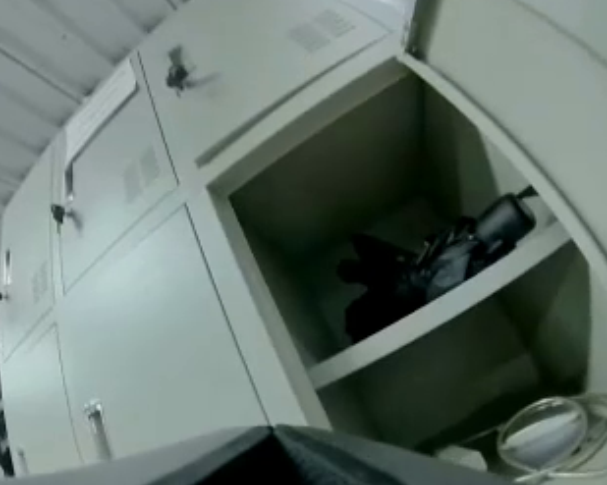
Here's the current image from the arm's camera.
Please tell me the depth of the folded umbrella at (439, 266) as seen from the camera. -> Close to 285 mm.
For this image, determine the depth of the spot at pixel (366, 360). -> Around 245 mm.
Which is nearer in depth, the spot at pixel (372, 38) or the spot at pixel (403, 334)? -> the spot at pixel (403, 334)
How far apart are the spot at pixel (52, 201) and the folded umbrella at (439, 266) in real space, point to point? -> approx 652 mm
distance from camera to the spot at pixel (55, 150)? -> It's about 529 mm away.
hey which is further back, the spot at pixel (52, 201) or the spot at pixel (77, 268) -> That's the spot at pixel (52, 201).
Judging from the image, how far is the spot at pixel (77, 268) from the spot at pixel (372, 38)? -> I'd say 481 mm.
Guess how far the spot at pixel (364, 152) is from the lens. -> The camera is 427 mm from the spot at pixel (364, 152).
